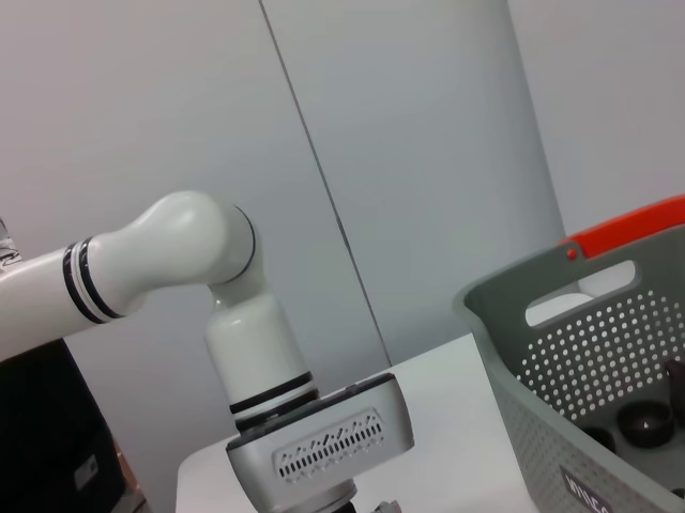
### dist the point at (430, 415) to the point at (20, 103) (m)? Answer in JSON.
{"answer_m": 0.627}

### Any idea how far the point at (390, 200) is from the point at (407, 32) (m)? Answer in JSON.
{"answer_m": 0.217}

### Based on this photo, what's the distance between the point at (486, 467) and the point at (621, 283) (m)? Answer in JSON.
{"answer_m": 0.376}

